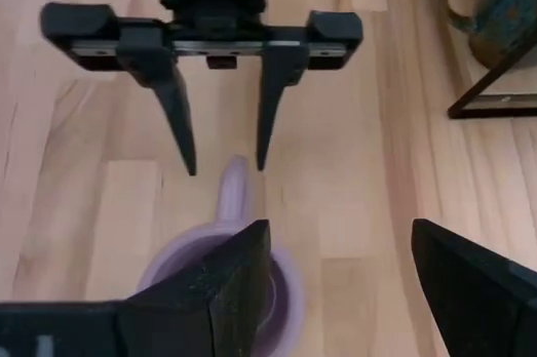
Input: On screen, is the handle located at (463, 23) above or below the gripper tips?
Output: In the picture, the handle located at (463, 23) is above the gripper tips.
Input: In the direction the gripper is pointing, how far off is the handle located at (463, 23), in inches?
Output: Close to 8.3 inches.
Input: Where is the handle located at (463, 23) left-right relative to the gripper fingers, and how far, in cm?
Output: Looks like 11.5 centimetres to the right.
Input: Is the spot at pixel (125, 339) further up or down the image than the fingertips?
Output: The spot at pixel (125, 339) is further down in the image.
